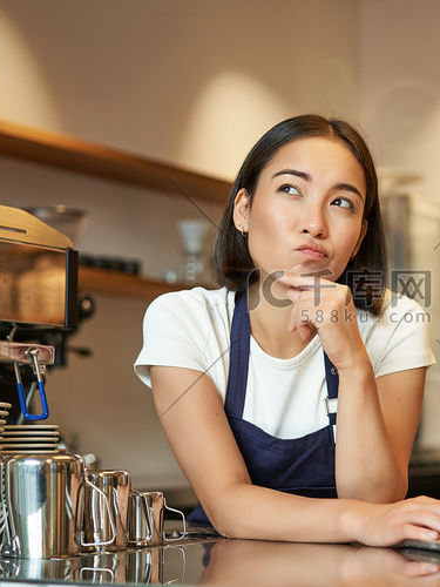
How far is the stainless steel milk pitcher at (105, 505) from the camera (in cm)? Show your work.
Endpoints: (107, 470), (103, 551)
Actual size ~ 9.1 cm
Size in pixels = sqrt((107 - 103)**2 + (551 - 470)**2) = 81 px
Focal length ~ 900 px
Depth = focal length * actual size / size in pixels = 900 * 9.1 / 81 = 101.1 cm
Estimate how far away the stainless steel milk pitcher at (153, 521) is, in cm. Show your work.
Endpoints: (127, 525), (187, 525)
Actual size ~ 7.1 cm
Size in pixels = 187 - 127 = 60 px
Depth = focal length * actual size / size in pixels = 900 * 7.1 / 60 = 106.5 cm
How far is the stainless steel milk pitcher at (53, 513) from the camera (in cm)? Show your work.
Endpoints: (5, 506), (110, 506)
Actual size ~ 10.9 cm
Size in pixels = 110 - 5 = 105 px
Depth = focal length * actual size / size in pixels = 900 * 10.9 / 105 = 93.4 cm
